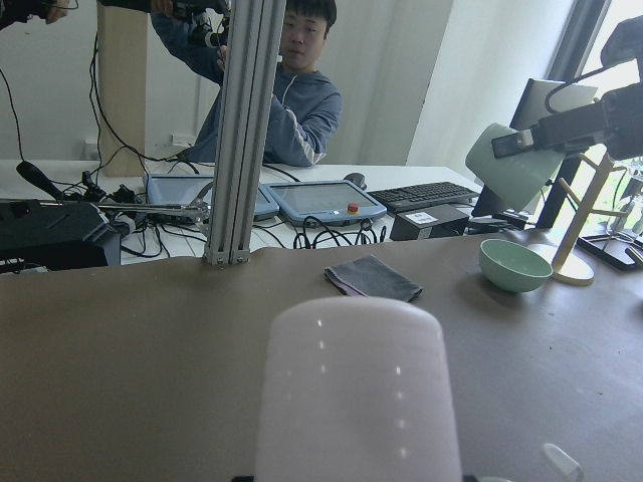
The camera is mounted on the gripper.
Query: How far away does pixel (217, 311) sit from the point where this was shot?
Result: ~0.638 metres
Query: How far away does pixel (427, 25) sit from the point where this was shot?
Result: ~2.313 metres
Query: How far away does pixel (456, 384) sit from the point where this was shot?
Result: ~0.611 metres
